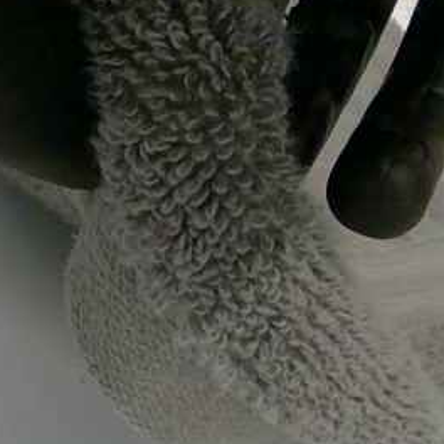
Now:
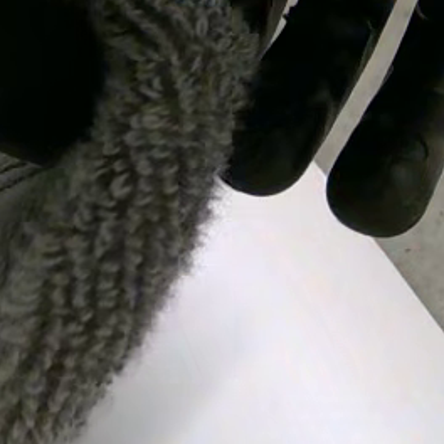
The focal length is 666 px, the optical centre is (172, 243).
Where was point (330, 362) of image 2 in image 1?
out of view
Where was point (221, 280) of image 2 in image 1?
out of view
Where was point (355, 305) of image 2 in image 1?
out of view
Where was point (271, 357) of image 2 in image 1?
out of view
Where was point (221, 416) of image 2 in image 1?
out of view
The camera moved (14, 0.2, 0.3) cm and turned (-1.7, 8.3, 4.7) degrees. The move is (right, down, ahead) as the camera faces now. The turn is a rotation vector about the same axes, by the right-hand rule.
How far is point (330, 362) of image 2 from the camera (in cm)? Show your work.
Same point in image 1: out of view, so can't triangulate
Estimated depth ≈ 42.8 cm
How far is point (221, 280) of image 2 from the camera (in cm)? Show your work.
Same point in image 1: out of view, so can't triangulate
Estimated depth ≈ 40.1 cm
